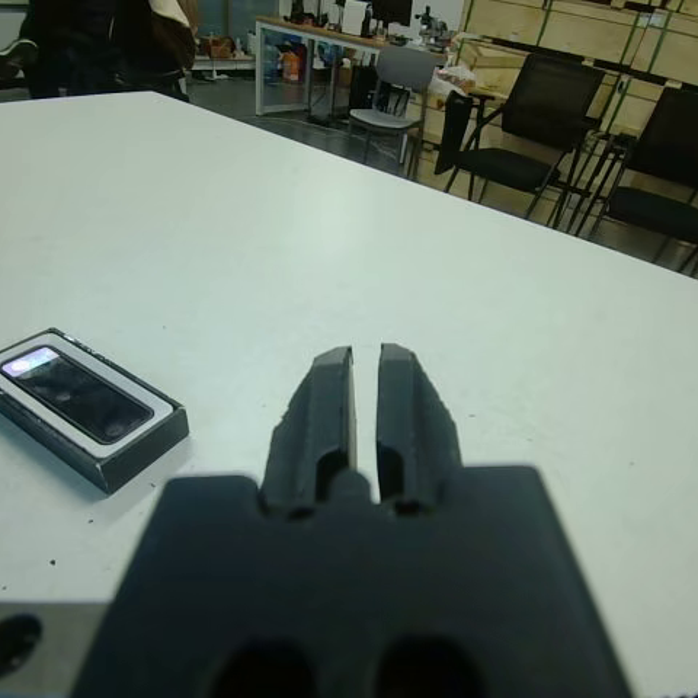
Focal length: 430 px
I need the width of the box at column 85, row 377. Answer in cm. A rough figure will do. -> 5
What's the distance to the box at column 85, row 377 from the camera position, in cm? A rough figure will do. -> 23
